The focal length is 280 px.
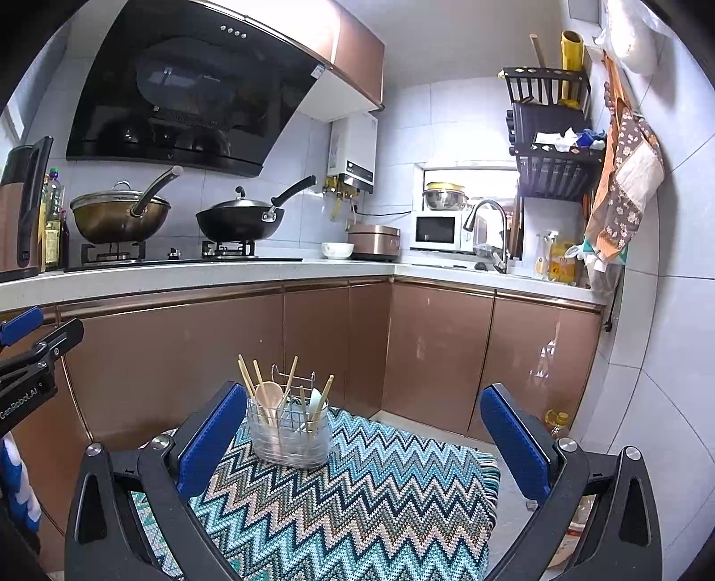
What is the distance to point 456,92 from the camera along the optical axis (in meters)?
1.381

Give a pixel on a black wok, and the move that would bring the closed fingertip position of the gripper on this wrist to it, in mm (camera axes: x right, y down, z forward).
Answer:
(238, 218), offset (-385, -299, 625)

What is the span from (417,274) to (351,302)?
1.100 ft

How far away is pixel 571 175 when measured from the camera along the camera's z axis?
0.829 meters

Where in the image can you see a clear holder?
(290,439)

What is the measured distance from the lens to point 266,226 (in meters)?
0.830

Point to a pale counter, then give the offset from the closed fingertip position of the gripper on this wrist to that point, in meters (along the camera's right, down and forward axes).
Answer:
(178, 275), offset (-0.364, -0.093, 0.322)

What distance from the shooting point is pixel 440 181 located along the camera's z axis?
5.212ft

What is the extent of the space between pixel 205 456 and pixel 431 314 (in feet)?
3.611

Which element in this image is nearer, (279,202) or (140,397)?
(140,397)

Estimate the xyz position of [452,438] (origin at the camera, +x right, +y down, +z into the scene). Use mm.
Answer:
(406, 608, 1107)

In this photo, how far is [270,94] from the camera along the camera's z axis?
30.61 inches

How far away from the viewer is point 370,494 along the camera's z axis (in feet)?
1.225

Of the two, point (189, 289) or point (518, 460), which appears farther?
point (189, 289)

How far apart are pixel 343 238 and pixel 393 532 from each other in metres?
1.658

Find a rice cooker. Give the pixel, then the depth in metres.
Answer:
(375, 241), 1.540 metres

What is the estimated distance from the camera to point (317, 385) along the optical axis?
0.884 m

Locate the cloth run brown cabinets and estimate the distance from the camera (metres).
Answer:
[224, 339], 0.571 metres

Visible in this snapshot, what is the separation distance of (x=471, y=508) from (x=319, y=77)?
4.646 feet

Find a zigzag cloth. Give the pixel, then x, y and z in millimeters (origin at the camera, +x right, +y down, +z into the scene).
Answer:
[357,492], at (-10, 308, 377)

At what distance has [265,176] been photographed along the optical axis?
47.01 inches

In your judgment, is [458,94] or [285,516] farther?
[458,94]

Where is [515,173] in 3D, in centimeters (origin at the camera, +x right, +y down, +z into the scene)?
(90.0, -78.3, 132.9)
